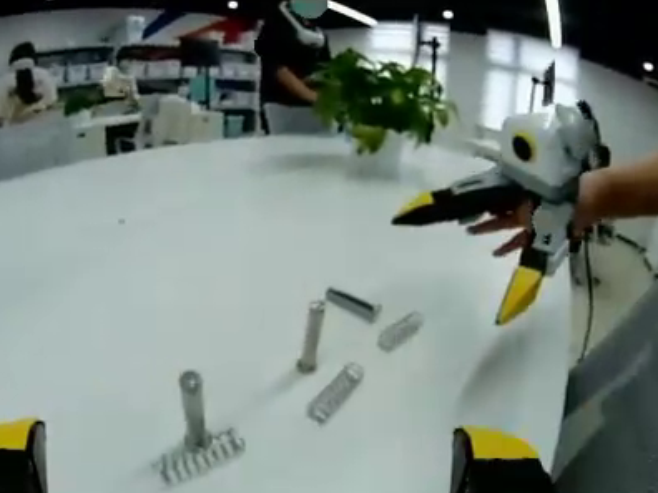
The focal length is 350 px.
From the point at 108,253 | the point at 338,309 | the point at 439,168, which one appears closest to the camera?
the point at 338,309

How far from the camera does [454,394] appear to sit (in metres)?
0.25

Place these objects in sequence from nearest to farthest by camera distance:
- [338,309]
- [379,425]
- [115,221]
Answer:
1. [379,425]
2. [338,309]
3. [115,221]

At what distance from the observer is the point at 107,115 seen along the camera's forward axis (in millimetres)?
2629

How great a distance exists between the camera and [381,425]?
0.21 m

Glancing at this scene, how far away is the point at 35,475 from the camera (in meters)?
0.05

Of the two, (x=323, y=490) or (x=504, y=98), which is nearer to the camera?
(x=323, y=490)

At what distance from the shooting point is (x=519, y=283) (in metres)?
0.23

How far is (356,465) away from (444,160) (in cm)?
139.6

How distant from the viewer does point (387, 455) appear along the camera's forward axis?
0.628ft

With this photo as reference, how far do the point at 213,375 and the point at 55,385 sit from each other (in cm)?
12.2

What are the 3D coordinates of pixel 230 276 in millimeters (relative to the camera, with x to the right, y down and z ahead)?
(-105, 32, 362)

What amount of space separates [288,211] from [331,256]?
0.17 meters

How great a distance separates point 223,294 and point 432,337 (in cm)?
20.5

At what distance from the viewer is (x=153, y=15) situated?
3793 mm

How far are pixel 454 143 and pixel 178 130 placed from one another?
3.13 m

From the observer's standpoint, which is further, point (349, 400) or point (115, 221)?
point (115, 221)

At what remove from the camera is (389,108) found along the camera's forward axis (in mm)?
821

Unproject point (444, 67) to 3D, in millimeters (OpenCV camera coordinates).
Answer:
(1690, -2439, 4237)

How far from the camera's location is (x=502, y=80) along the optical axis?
386.1cm

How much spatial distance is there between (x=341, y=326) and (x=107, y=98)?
3578 mm

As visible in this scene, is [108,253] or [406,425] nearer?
[406,425]

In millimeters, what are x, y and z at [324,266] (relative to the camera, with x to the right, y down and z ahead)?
(-5, 23, 411)
